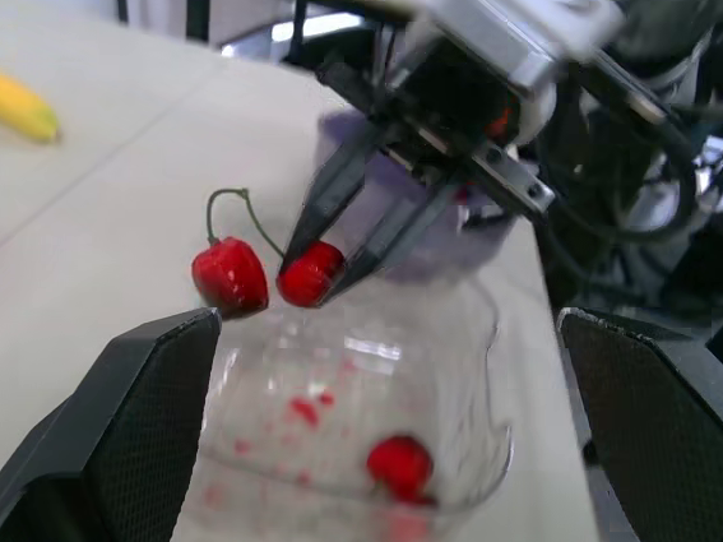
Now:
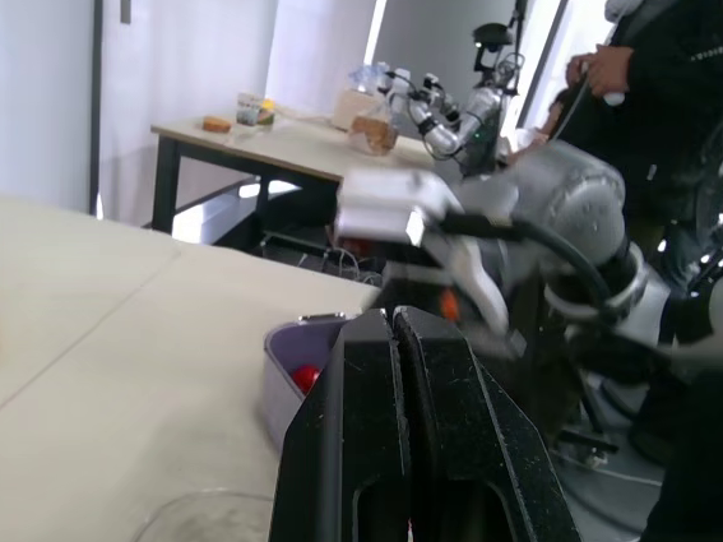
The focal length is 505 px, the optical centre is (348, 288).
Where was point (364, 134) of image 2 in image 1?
out of view
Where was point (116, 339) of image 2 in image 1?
[173, 133]
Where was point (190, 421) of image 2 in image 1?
[249, 200]
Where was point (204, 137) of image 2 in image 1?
out of view
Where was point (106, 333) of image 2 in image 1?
[162, 128]
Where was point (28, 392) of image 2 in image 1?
[99, 170]
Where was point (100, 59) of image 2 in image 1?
out of view
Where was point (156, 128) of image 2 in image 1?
out of view
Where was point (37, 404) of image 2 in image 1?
[109, 180]
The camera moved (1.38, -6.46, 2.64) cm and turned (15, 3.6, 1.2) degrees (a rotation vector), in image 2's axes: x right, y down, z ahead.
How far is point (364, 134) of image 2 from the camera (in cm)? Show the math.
Same point in image 1: out of view, so can't triangulate
Depth by eye ≈ 169.7 cm
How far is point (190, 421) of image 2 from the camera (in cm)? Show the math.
Same point in image 1: (249, 200)
Lens distortion: small
With the camera's turn undone = (249, 200) rotated by (-15, -3.6, -1.2) degrees = (216, 335)
Parallax in y = 335 − 421 = -86 px
Pixels from centre = 335 − 288 = 47 px
Depth = (focal length × move down − pixels from centre × move ahead) / parallax = (505 × (-6.46) − 47 × 2.64) / (-86) = (-3262.3 − 124.08) / (-86) = -3386.38 / (-86) = 39.4 cm
